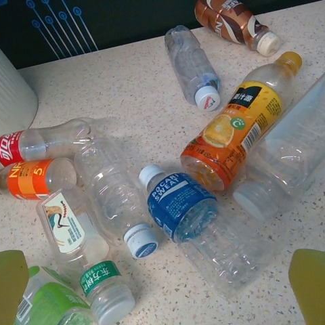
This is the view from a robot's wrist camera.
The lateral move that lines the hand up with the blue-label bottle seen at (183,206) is 2.6 cm right.
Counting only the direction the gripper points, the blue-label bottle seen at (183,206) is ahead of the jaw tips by 14.0 cm.
